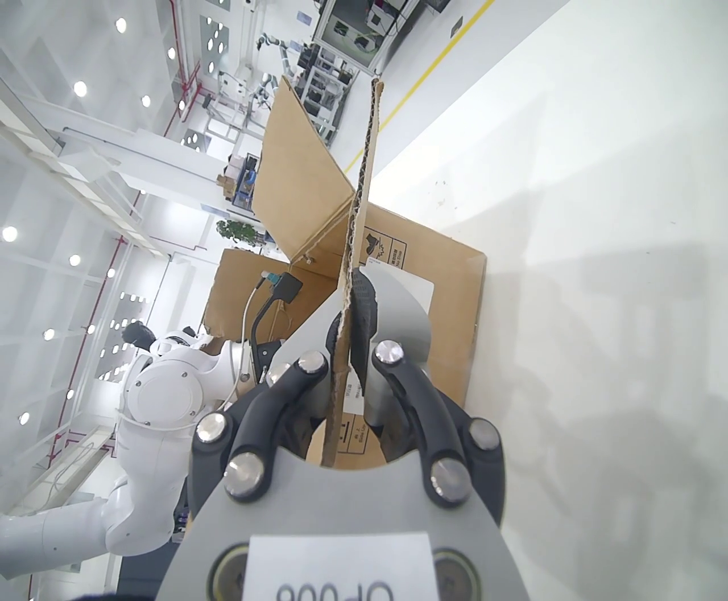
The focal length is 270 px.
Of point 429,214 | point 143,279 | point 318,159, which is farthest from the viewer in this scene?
point 143,279

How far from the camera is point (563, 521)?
16.6cm

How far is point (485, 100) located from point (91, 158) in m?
6.81

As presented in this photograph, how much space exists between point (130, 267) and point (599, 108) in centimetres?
881.5

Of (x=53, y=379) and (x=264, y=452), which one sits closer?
(x=264, y=452)

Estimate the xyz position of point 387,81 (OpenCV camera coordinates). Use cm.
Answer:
(36.1, -225.2, 283.3)

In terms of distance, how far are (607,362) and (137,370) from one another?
17.24 inches

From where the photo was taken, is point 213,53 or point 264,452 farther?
point 213,53

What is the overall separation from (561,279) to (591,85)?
180 millimetres

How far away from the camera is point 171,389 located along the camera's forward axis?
0.29 meters

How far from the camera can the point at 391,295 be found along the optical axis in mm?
104

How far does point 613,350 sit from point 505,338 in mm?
86

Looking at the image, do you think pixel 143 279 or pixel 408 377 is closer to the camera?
pixel 408 377

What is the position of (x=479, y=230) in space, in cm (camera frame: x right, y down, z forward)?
(14.4, -7.0, 31.0)

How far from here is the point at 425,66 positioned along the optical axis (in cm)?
204.2

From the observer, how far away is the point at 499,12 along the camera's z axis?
4.416 ft

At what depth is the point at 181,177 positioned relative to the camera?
5.37 metres

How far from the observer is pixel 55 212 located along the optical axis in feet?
15.80

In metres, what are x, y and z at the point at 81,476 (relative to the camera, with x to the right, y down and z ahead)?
(-5.523, 3.758, 5.068)

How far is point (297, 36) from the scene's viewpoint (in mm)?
4870

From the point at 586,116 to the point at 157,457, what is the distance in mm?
544

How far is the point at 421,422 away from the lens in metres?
0.07

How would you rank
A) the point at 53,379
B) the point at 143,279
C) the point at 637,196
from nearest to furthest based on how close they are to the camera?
the point at 637,196
the point at 53,379
the point at 143,279
